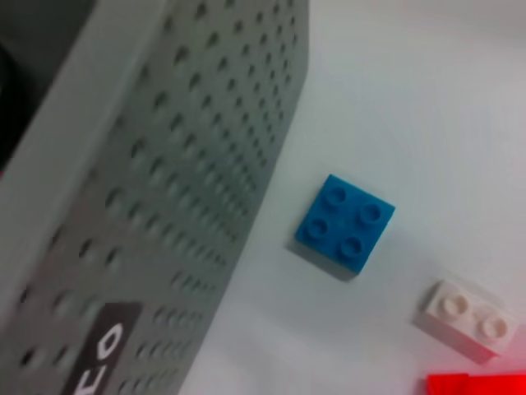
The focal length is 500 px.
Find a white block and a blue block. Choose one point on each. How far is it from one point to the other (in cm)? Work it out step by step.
White block: pixel (465, 318), depth ≈ 19.3 cm
Blue block: pixel (345, 225), depth ≈ 20.8 cm
Offset in the image plane ≈ 5.5 cm
Depth offset = 20.8 - 19.3 = 1.5 cm
Total distance = √(offset in the image plane² + depth offset²) = √(5.5² + 1.5²) = 5.7 cm
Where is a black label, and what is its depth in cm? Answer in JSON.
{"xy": [103, 354], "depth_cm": 11.4}
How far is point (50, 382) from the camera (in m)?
0.097
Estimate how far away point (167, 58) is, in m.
0.093
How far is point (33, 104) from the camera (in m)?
0.247
